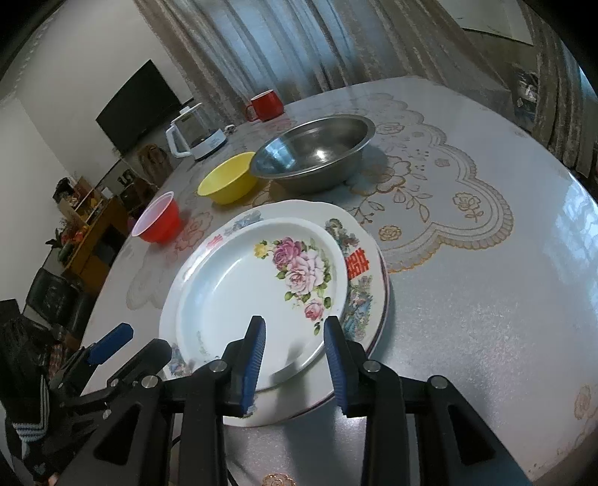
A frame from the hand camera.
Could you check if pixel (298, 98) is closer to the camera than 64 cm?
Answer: Nope.
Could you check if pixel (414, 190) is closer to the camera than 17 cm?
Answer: Nope.
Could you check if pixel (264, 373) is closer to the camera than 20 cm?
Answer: Yep.
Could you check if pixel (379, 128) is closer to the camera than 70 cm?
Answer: Yep.
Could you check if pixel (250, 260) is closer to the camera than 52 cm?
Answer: Yep.
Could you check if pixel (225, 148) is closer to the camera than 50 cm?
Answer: Nope.
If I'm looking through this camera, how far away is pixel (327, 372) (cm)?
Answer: 11.7 cm.
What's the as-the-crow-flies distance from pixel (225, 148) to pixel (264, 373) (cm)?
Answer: 64.7 cm.
